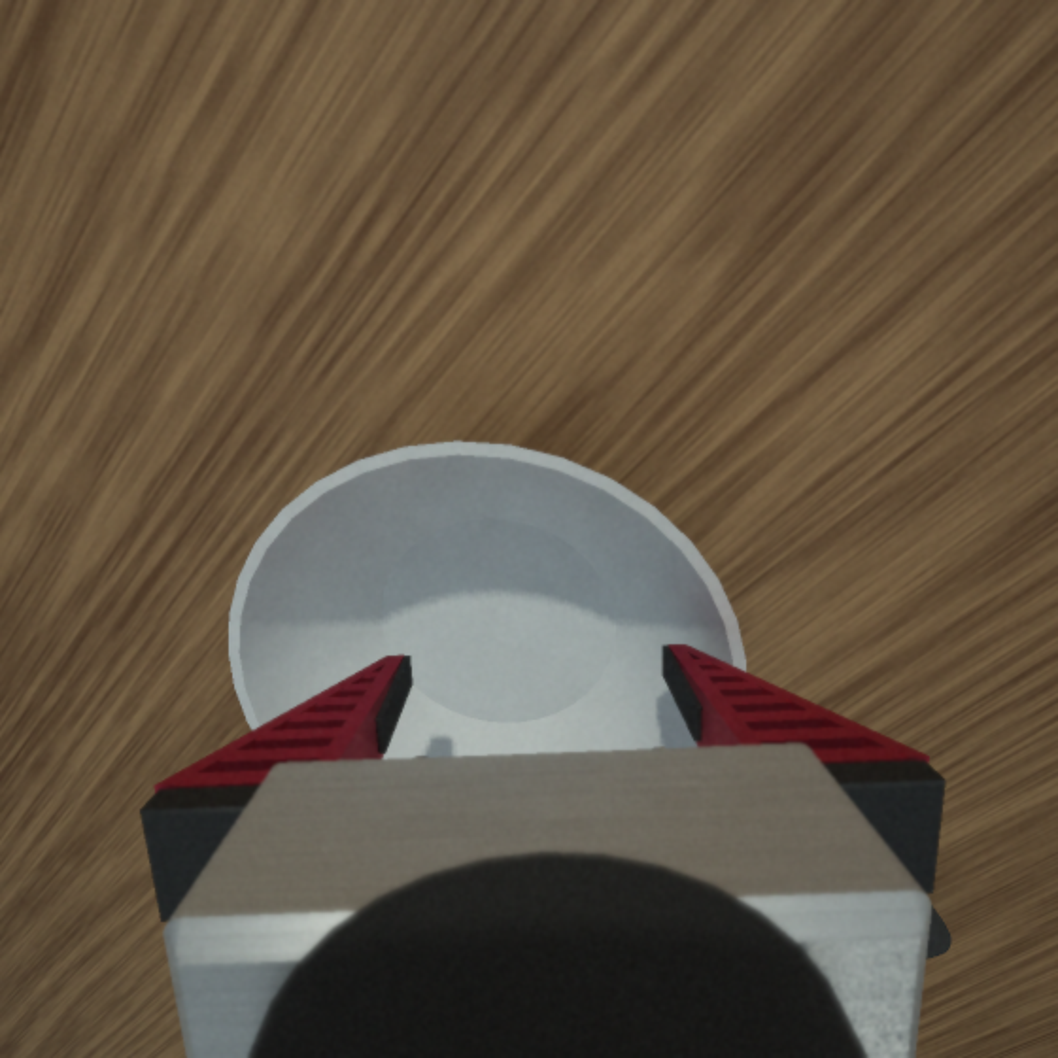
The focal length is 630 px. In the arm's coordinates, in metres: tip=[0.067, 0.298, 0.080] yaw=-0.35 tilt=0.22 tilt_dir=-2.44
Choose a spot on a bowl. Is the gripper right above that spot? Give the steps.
Bowl: at (480, 603)
Going straight down, the gripper lands at: (545, 601)
Error right in the picture ≈ -0.020 m
Error up in the picture ≈ -0.001 m
Picture right, in the arm's axes = (cos(yaw), sin(yaw)) = (cos(-0.35), sin(-0.35)) = (0.939, -0.343)
Picture up, in the arm's axes = (-sin(yaw), cos(yaw)) = (0.343, 0.939)
Move = error right · picture right + error up · picture up = -0.020 · (0.939, -0.343) + (-0.001) · (0.343, 0.939) = (-0.019, 0.006) m
Target = tip + move = (0.067, 0.298) + (-0.019, 0.006) = (0.048, 0.304) m
Length of the move = √((-0.019)² + 0.006²) = 0.01992 m
Lined up (within 0.02 m)? 0.01992 < 0.02, so yes
